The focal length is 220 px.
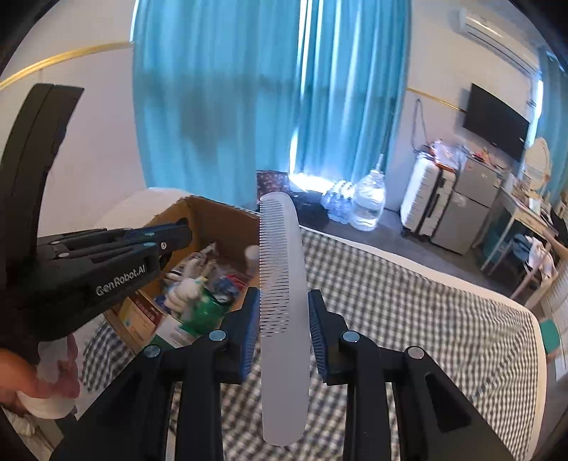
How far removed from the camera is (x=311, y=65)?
1.469 m

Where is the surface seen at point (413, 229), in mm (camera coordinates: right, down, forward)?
(1032, -68, 1523)

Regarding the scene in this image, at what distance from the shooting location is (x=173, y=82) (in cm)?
61.8

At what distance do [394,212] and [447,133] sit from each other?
90.6 cm

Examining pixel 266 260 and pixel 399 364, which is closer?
pixel 399 364

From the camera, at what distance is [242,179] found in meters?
1.334

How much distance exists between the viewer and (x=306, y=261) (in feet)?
1.520

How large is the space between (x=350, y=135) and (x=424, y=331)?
5.975ft

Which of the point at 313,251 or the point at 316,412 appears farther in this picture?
the point at 313,251

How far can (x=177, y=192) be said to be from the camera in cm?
66.2

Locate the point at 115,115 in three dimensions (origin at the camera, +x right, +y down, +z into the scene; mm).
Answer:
(-509, -371, 436)

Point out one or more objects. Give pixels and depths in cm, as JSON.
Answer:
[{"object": "box", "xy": [213, 213], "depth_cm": 38.9}, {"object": "grey-and-white checked cover", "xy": [426, 319], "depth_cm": 36.2}, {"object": "white comb", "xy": [284, 283], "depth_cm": 12.9}]

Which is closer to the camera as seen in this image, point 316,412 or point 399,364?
point 399,364

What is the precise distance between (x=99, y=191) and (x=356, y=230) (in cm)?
157.3

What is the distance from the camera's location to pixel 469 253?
1463 mm

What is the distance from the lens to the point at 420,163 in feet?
4.484

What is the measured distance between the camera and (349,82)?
1478 millimetres

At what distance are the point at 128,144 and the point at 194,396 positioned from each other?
30.11 inches
